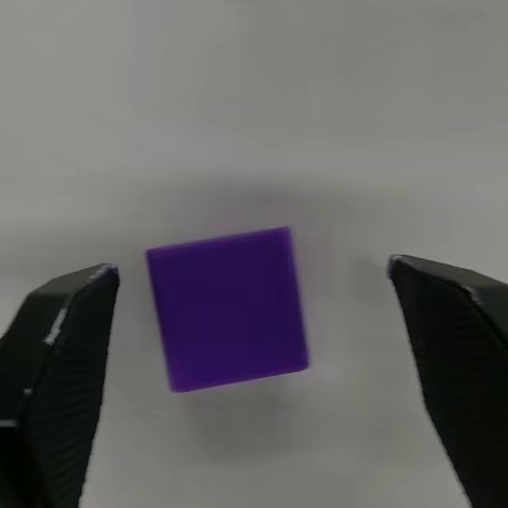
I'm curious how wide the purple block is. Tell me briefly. Maybe 1.1in.
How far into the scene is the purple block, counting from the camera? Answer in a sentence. The camera is 3.8in from the purple block.
